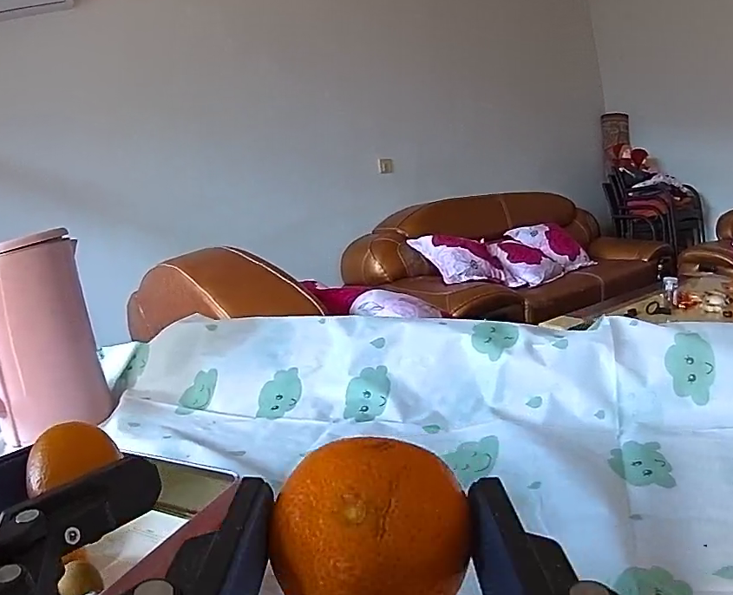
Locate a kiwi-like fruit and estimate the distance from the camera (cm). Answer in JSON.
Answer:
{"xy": [79, 578], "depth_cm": 22.5}

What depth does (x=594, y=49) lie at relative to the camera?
14.025 feet

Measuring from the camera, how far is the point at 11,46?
1.94 meters

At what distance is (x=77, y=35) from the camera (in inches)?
83.27

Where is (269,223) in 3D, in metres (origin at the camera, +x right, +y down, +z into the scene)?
(-0.511, -0.397, 2.777)

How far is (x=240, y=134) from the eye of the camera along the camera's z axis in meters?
2.65

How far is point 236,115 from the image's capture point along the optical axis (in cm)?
263.0

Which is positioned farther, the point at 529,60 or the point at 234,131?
the point at 529,60

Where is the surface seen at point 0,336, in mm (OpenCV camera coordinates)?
(-374, 29, 450)

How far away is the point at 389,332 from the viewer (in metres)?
0.51

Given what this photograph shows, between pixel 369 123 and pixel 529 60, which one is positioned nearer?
pixel 369 123

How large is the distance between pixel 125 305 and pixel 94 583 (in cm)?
239.1

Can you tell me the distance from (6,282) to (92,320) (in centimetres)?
208.7

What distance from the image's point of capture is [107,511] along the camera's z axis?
12.9cm

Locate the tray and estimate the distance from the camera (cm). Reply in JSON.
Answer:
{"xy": [187, 480], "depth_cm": 30.8}

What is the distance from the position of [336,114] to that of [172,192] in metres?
1.05

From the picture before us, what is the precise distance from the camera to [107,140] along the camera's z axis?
7.474 ft

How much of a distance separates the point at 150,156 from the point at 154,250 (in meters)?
0.47

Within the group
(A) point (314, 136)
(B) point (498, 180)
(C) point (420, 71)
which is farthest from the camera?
(B) point (498, 180)
